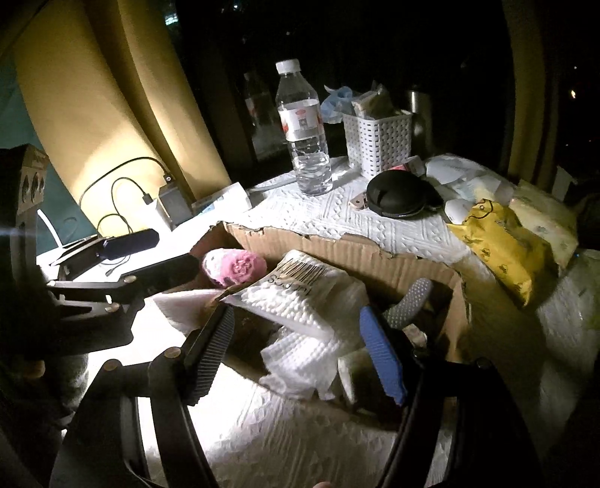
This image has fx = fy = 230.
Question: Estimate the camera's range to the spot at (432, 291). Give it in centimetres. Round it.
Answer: Its depth is about 18 cm.

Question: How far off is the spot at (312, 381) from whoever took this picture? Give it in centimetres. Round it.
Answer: Estimated at 14 cm.

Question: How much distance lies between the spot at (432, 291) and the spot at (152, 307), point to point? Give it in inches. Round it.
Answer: Somewhere around 14 in.

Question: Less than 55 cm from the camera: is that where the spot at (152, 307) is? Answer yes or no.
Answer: Yes

